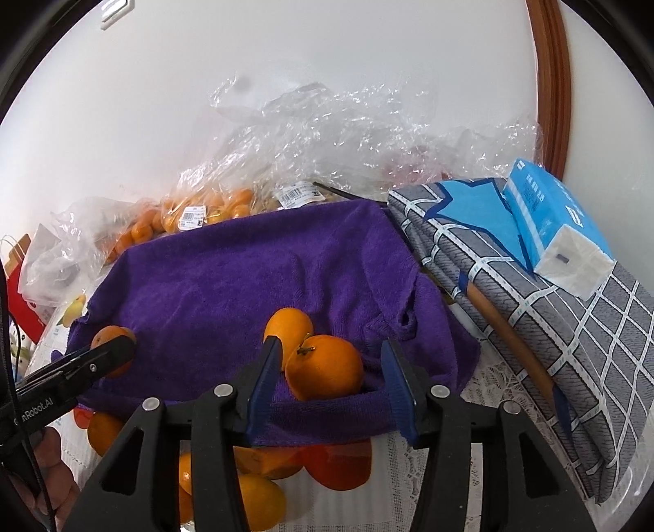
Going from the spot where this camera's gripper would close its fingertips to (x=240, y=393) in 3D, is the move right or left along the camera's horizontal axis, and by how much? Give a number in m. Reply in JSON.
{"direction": "left", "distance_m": 0.031}

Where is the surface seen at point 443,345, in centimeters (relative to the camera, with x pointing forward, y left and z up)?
(12.7, -6.2, -3.7)

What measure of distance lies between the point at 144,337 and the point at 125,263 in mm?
130

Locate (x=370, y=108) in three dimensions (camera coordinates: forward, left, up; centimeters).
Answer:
(30.5, -5.7, 24.9)

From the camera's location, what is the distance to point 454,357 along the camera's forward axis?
4.68 inches

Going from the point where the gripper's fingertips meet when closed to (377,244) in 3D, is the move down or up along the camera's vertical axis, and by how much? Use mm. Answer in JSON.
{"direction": "up", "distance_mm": 66}

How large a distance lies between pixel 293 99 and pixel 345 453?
41.8 cm

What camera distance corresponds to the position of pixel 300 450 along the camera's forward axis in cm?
12.1

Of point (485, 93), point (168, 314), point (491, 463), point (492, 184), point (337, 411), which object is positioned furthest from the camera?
point (485, 93)

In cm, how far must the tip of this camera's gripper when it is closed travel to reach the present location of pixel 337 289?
7.9

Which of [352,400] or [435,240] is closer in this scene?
[352,400]

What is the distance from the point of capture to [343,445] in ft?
0.40

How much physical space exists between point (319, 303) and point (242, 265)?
105mm

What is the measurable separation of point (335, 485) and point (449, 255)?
0.17 metres

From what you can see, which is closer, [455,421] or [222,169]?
[455,421]

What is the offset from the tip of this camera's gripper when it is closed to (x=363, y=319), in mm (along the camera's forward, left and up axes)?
(50, -21, 7)

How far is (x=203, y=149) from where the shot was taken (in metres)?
0.34

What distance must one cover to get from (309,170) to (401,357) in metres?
0.28

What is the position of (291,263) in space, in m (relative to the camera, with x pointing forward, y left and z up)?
(0.237, 0.038, 0.014)

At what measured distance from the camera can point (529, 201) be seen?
186 mm

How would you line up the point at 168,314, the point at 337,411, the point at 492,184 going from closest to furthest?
the point at 337,411 → the point at 168,314 → the point at 492,184

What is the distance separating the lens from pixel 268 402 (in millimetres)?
82

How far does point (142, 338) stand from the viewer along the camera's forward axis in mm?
185

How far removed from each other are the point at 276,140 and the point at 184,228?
186 millimetres

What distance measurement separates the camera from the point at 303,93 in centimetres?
30.2

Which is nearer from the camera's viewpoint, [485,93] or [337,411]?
[337,411]

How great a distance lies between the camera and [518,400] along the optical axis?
0.387ft
